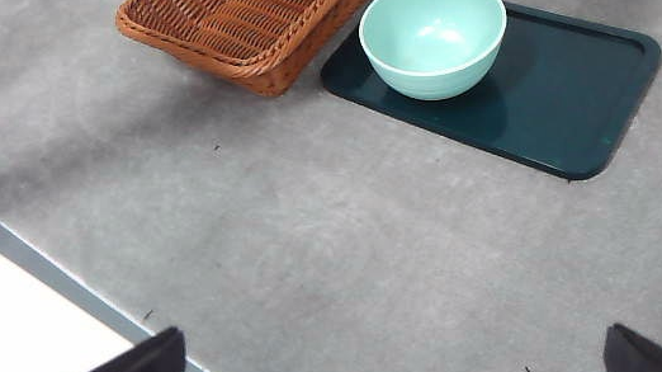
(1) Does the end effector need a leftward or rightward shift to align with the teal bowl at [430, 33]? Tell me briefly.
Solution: Right, as far as I can tell.
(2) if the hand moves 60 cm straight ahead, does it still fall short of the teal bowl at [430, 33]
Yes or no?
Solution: no
